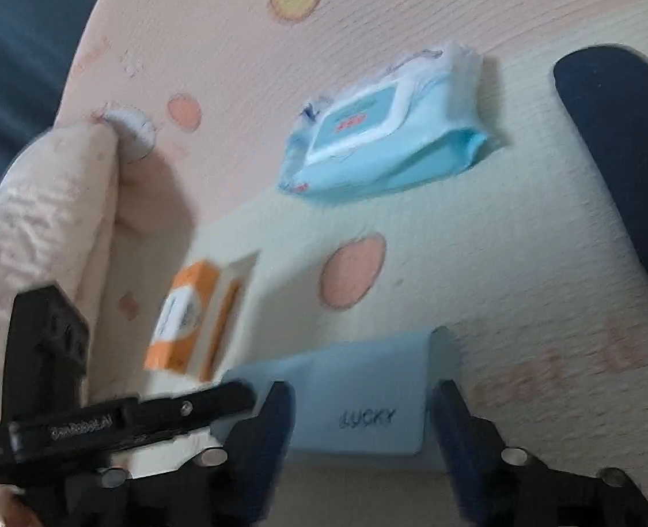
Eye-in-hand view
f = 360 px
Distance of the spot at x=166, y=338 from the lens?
27.1 centimetres
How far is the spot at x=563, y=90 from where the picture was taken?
14.9 centimetres
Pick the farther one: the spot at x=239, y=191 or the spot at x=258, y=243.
the spot at x=239, y=191
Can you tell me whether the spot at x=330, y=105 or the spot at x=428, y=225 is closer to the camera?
the spot at x=428, y=225
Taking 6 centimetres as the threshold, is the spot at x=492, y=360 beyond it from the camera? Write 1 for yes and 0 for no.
1
